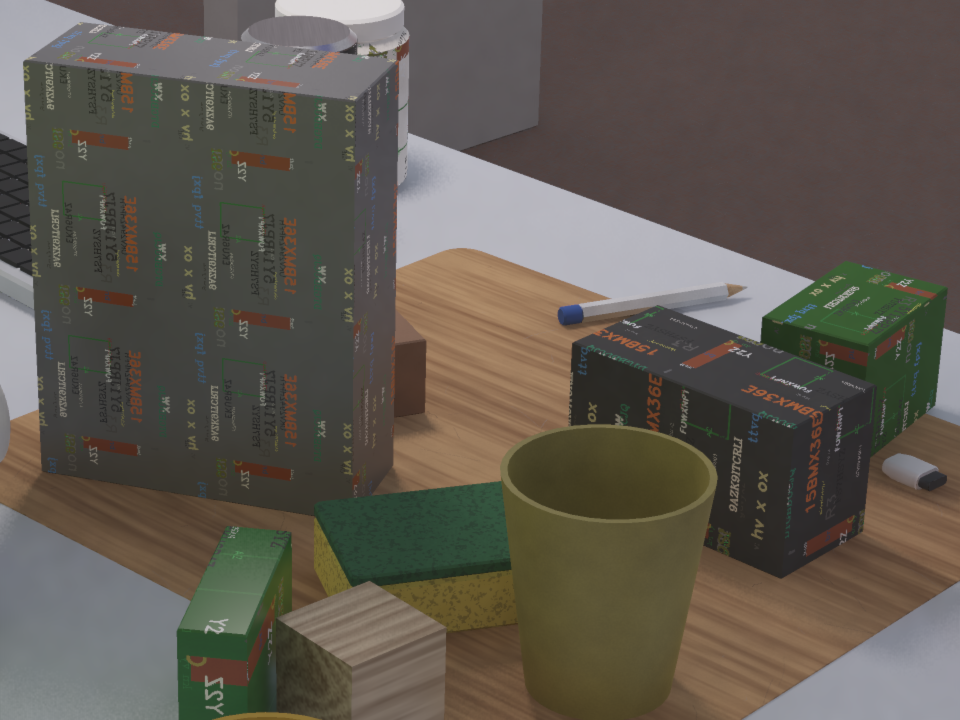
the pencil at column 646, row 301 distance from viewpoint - 4.9 feet
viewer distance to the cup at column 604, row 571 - 3.5 feet
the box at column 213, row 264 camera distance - 4.0 feet
